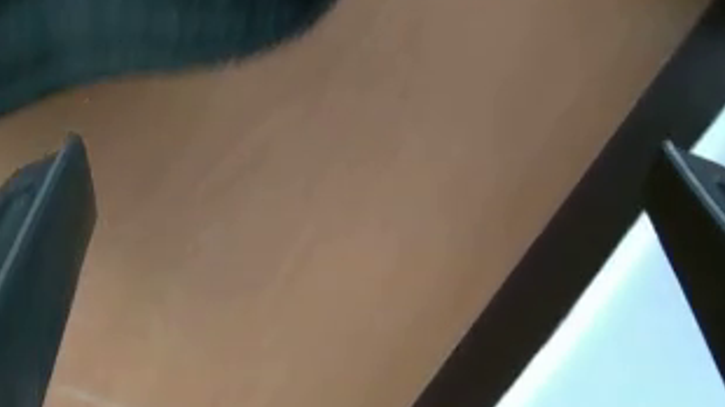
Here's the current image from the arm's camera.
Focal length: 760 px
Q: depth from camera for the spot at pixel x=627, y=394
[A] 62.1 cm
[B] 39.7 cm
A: A
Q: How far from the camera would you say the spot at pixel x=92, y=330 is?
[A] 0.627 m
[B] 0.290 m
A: A
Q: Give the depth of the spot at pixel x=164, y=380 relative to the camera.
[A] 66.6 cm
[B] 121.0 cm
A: A
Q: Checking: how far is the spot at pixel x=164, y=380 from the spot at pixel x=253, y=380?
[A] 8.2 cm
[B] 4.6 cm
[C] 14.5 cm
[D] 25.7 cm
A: A
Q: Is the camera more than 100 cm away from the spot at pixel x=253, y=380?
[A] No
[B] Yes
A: A
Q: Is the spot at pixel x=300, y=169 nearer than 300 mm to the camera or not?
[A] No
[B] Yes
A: A
